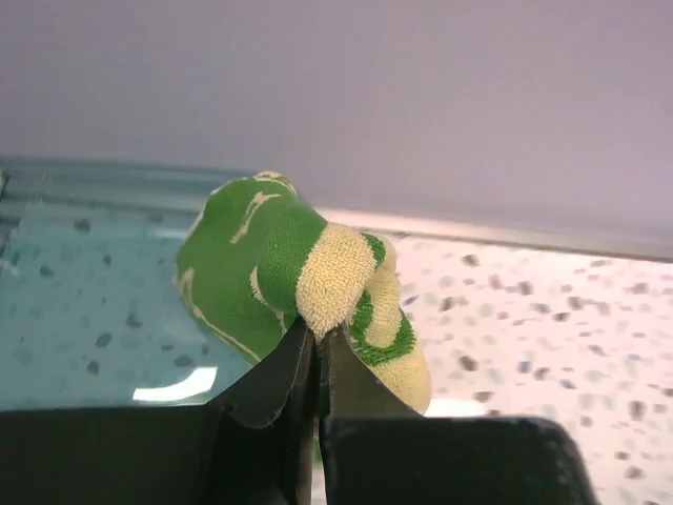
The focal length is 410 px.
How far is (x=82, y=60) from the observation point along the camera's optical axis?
30.2 cm

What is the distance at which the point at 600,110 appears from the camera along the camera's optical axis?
348 mm

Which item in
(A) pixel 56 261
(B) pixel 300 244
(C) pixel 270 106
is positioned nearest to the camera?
(B) pixel 300 244

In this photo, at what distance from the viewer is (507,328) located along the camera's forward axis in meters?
0.494

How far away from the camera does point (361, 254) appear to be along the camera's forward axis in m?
0.136

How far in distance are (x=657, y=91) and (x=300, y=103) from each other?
0.290 metres

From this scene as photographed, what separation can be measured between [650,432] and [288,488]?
0.584m

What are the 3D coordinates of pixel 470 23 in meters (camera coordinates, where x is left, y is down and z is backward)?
(-0.085, -0.155, -0.271)

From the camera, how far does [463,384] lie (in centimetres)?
45.7

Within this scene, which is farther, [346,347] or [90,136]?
[90,136]

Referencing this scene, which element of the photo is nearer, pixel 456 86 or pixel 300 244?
pixel 300 244

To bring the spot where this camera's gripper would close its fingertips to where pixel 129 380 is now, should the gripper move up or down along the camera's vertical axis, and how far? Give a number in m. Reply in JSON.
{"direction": "down", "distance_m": 0.096}

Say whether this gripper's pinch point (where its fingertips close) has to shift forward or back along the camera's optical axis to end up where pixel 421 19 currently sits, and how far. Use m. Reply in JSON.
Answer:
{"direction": "forward", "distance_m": 0.121}

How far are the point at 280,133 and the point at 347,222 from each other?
163 mm

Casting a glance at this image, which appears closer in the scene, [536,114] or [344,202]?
[536,114]

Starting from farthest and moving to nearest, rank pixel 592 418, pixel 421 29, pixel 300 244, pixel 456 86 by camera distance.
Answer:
pixel 592 418 > pixel 456 86 > pixel 421 29 > pixel 300 244

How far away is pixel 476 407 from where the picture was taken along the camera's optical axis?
45.0 centimetres

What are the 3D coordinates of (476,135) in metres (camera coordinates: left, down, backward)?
(-0.124, -0.112, -0.379)

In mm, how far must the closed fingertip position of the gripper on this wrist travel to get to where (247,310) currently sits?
37

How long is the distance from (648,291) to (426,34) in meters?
0.499

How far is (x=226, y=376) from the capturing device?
41.0cm

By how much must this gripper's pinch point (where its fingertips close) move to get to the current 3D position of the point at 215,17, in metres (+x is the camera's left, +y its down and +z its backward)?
(0.077, -0.182, -0.120)

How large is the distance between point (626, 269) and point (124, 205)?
0.648 metres

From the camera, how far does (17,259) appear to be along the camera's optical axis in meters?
0.414

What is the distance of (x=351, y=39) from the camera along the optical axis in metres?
0.284

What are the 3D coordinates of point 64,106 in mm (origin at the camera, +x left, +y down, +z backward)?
(239, -128, -348)

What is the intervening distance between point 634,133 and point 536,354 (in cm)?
26.1
